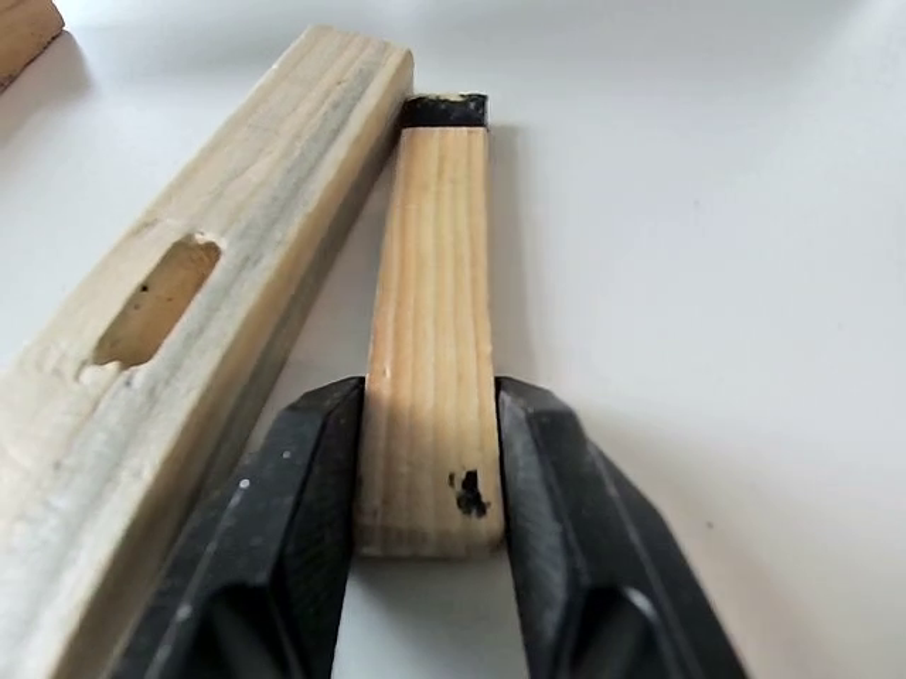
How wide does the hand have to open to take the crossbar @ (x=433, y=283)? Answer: Around 3 cm
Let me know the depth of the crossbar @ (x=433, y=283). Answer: Around 11 cm
